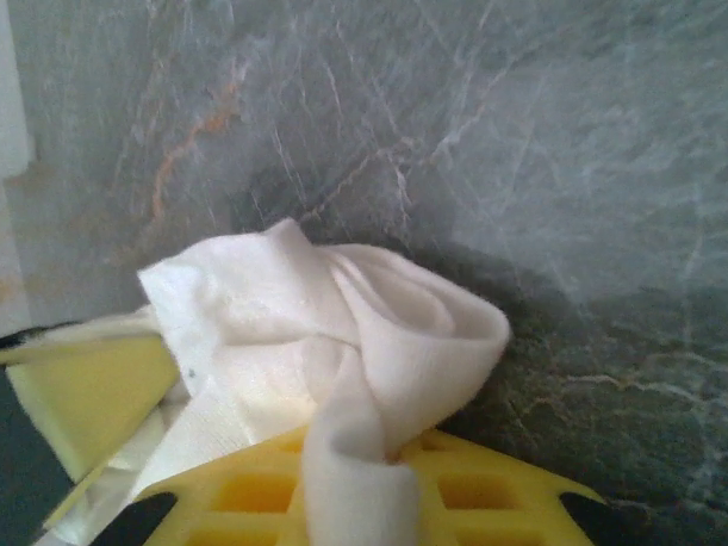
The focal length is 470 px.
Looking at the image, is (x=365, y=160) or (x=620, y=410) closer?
(x=620, y=410)

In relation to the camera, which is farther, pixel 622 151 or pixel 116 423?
pixel 116 423

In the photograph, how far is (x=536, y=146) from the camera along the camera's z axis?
0.07 m

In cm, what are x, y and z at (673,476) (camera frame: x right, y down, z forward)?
(4.2, 2.7, 6.2)

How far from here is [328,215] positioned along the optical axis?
0.10 m

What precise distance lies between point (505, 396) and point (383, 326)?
0.03 metres

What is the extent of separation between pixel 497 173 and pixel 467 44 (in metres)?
0.02

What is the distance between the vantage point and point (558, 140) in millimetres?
65

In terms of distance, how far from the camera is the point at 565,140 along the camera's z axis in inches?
2.53

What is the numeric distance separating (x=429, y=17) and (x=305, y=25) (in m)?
0.03

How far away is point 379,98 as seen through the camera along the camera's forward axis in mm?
88

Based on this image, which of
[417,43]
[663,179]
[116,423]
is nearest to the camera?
[663,179]

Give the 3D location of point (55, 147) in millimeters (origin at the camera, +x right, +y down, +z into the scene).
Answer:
(-194, -79, 290)

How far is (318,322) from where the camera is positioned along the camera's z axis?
87 mm

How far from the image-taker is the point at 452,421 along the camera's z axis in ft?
0.29

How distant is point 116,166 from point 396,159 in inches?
6.72

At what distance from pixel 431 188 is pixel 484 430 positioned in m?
0.04

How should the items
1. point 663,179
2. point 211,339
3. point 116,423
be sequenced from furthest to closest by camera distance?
1. point 116,423
2. point 211,339
3. point 663,179

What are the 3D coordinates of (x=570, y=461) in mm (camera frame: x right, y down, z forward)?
(32, 30, 73)

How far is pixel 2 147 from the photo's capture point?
31.3cm

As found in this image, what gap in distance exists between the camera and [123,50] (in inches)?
7.03

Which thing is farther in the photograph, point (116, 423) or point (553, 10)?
point (116, 423)
